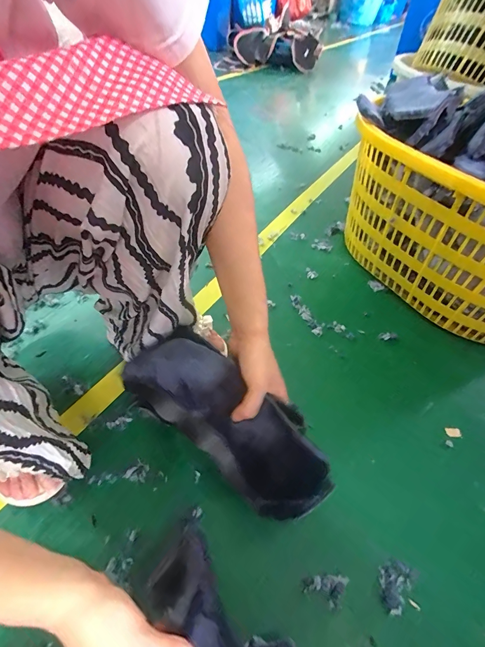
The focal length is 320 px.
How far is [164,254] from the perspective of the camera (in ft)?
0.954

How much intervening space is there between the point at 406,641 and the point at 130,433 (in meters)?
0.425

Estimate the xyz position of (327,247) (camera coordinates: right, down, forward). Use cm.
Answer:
(22.2, -19.8, 83.5)

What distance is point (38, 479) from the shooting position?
1.376 ft

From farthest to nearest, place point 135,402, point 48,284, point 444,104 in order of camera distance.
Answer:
1. point 444,104
2. point 135,402
3. point 48,284

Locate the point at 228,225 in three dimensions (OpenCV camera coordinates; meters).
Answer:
(-0.015, -0.109, 0.354)

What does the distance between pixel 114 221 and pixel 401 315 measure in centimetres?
64.4

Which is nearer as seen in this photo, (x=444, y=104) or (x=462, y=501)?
(x=462, y=501)

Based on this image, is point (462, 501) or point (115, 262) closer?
point (115, 262)

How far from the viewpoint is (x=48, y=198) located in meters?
0.273

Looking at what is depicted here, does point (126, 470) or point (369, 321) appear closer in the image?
point (126, 470)

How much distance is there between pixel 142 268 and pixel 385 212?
54.5 cm

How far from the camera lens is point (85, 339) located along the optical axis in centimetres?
62.7

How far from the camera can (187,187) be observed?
0.765 feet

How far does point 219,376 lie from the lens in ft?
1.251

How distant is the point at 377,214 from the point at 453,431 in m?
0.437

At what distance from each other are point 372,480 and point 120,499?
0.359 meters

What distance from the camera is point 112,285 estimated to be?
1.104 ft

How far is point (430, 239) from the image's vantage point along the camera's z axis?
58.0 centimetres

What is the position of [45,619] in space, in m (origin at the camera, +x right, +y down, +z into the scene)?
(-0.148, 0.223, 0.241)

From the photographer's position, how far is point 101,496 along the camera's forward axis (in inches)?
17.10

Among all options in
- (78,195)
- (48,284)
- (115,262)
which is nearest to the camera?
(78,195)
